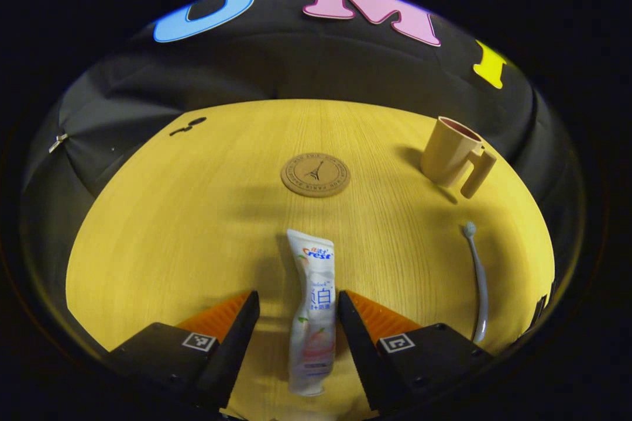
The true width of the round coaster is 92 mm.
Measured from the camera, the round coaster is 241 mm away.
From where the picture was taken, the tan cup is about 179 mm away.
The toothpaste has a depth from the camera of 112 mm.
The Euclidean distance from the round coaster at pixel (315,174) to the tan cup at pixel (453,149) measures 205 mm.
